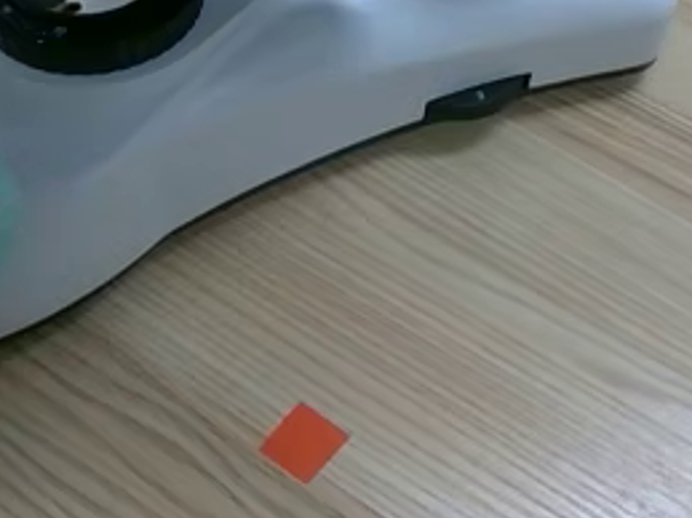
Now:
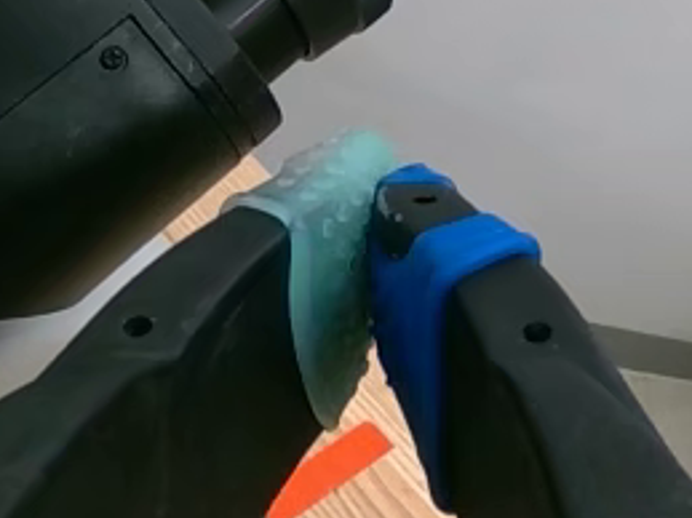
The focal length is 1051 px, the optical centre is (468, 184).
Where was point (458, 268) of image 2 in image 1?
on the gripper
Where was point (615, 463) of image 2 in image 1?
on the gripper
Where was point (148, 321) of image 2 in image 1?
on the gripper
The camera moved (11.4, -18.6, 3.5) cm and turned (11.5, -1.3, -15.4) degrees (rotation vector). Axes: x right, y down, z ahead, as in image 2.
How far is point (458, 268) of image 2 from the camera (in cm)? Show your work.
In image 1: it moves with the camera, so can't triangulate
Depth by eye: about 10.1 cm
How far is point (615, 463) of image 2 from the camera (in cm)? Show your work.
In image 1: it moves with the camera, so can't triangulate
Depth by eye: about 7.3 cm
